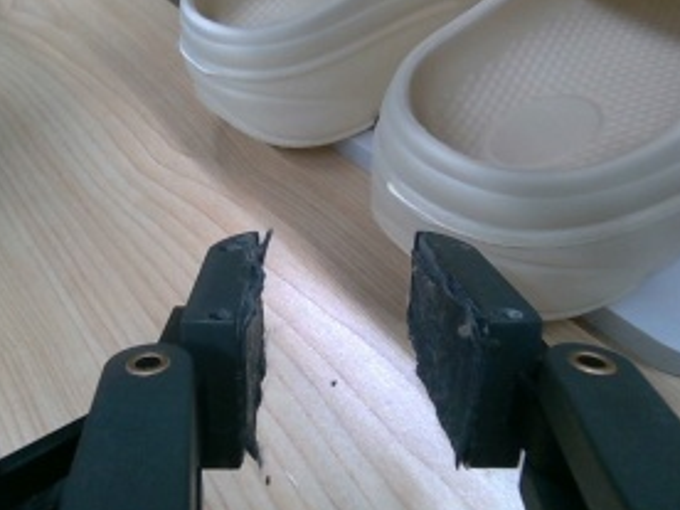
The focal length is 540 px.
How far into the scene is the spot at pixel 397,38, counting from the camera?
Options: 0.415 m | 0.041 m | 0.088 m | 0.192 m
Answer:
0.192 m
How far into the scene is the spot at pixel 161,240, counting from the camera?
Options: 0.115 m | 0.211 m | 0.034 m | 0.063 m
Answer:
0.211 m
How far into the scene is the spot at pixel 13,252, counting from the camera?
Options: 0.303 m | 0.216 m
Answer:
0.216 m
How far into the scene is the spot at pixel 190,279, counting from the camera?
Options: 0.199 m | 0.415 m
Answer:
0.199 m
